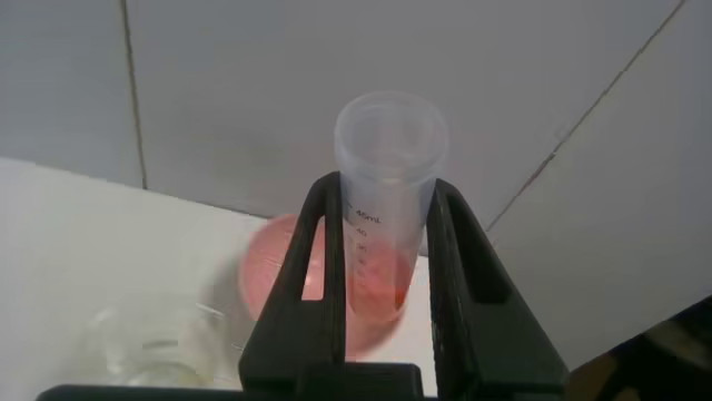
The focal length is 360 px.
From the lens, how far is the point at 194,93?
32.6 centimetres

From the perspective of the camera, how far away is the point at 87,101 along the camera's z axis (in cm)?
33.5

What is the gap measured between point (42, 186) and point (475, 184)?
45.4 cm

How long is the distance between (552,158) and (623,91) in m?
0.081

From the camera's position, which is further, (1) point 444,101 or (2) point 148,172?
(2) point 148,172

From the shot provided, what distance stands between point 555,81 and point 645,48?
0.068 metres

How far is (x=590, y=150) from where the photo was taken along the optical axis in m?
0.355

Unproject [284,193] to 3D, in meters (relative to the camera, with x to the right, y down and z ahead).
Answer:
(-0.078, -0.013, 0.407)

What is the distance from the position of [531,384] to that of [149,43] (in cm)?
34.9

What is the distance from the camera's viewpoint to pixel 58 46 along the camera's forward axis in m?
0.300

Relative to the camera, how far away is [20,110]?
0.343 metres

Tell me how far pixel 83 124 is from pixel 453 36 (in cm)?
35.5

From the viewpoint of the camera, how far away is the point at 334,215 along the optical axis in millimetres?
107

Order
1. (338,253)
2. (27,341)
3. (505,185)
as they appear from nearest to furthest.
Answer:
(338,253), (27,341), (505,185)

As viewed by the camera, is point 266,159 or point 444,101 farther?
point 266,159

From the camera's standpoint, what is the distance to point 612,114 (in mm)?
327

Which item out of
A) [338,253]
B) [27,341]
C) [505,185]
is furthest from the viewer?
[505,185]

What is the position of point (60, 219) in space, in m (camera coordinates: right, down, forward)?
(-0.288, 0.015, 0.351)

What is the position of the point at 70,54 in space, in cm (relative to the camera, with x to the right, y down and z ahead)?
(-24.1, -12.8, 30.5)

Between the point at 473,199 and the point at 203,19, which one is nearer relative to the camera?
the point at 203,19

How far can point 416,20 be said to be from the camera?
0.279 meters

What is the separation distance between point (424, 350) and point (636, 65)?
32.6 cm

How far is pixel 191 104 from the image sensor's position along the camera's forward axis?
333 millimetres
